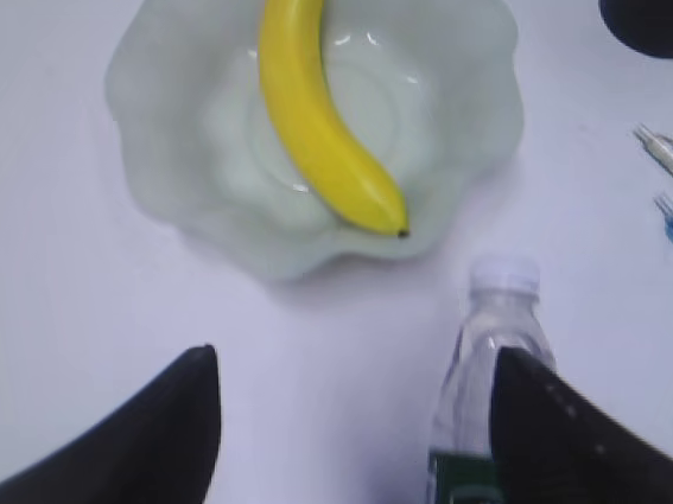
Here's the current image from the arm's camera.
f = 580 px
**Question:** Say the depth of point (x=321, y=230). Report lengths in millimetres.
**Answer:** 300 millimetres

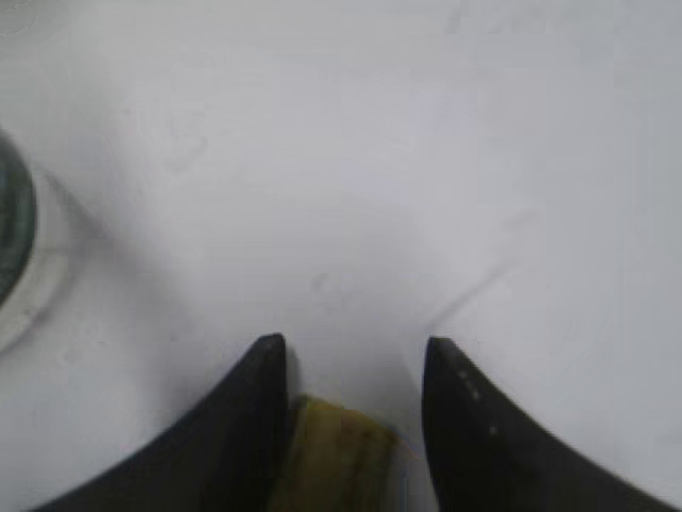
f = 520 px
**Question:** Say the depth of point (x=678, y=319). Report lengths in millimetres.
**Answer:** 135 millimetres

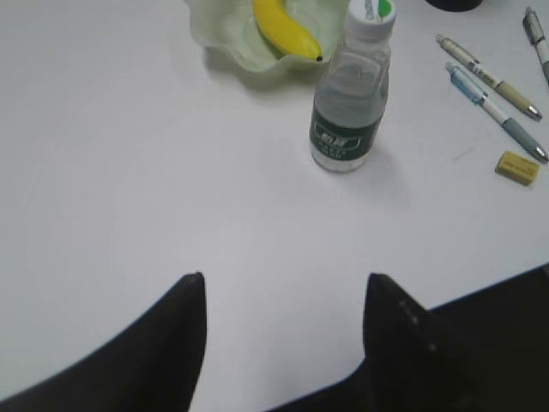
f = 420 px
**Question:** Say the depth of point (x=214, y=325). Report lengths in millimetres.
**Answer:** 328 millimetres

